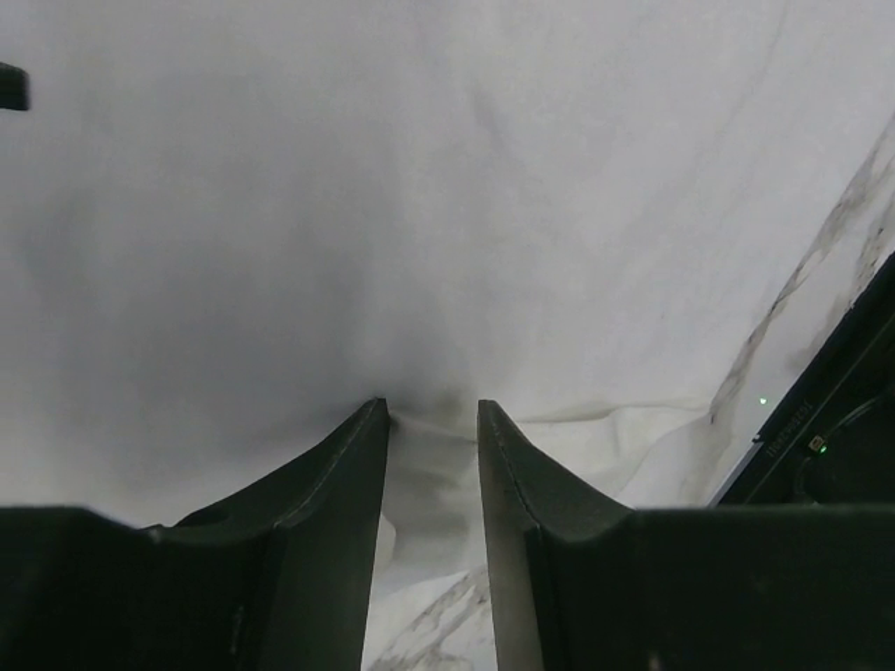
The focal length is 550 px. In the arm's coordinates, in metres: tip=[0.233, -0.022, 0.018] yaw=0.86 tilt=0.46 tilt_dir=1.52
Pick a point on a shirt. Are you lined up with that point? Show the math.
Shirt: at (420, 182)
Where the gripper would land: (420, 396)
Offset right in the image ~ 0.002 m
Offset up in the image ~ 0.062 m
Image right, in the arm's axes = (cos(yaw), sin(yaw)) = (cos(0.86), sin(0.86)) = (0.652, 0.758)
Image up, in the arm's axes = (-sin(yaw), cos(yaw)) = (-0.758, 0.652)
Move = offset right * image right + offset up * image up = 0.002 * (0.652, 0.758) + 0.062 * (-0.758, 0.652) = (-0.046, 0.042) m
Target = tip + move = (0.233, -0.022) + (-0.046, 0.042) = (0.187, 0.020) m
Distance to move = sqrt((-0.046)**2 + 0.042**2) = 0.062 m
Lined up (within 0.02 m)? 0.062 >= 0.02, so no
